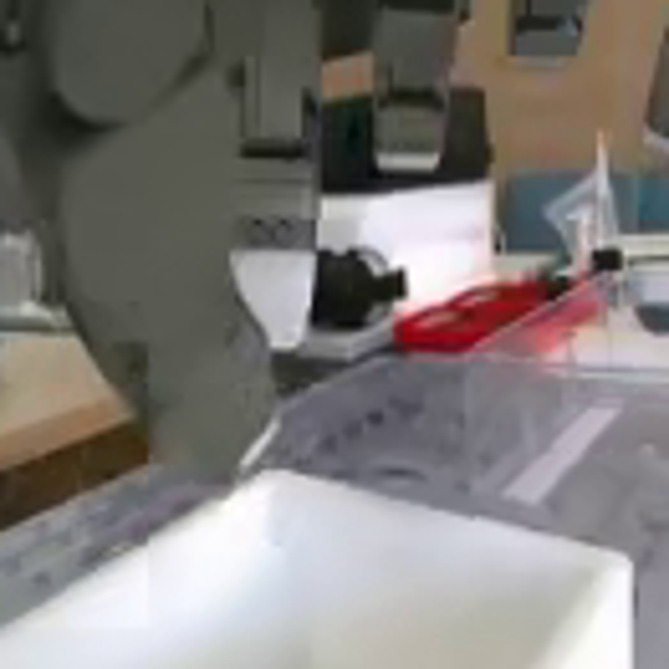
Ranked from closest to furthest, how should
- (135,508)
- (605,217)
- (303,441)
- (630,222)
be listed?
(135,508) < (303,441) < (605,217) < (630,222)

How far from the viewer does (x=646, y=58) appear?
256.9 centimetres

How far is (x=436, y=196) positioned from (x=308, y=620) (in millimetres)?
1174

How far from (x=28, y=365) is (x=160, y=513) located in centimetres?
57.3

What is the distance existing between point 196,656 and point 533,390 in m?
0.178

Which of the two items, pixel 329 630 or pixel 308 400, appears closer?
pixel 329 630

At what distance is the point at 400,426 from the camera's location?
43.5 centimetres

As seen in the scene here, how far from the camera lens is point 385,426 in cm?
44.0

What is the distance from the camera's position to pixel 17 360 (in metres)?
0.907

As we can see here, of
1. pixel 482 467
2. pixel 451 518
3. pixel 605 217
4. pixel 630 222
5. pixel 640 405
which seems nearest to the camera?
pixel 451 518

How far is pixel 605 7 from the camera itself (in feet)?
8.700

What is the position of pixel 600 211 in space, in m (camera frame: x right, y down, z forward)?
(0.476, -0.165, 1.212)

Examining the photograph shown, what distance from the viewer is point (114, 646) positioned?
16.2 cm

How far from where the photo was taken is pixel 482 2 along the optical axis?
9.817ft

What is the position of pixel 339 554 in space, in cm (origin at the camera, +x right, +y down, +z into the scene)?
(0.2, 4.2, 18.2)

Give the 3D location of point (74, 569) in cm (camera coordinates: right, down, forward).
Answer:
(-11.6, 7.9, 32.9)

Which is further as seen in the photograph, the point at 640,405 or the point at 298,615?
the point at 640,405

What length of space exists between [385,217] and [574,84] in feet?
6.166

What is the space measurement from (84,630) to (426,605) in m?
0.076

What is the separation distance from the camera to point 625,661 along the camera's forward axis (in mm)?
139

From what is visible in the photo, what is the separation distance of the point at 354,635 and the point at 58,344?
878 millimetres

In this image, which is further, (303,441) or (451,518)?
(303,441)

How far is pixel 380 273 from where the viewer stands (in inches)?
46.92
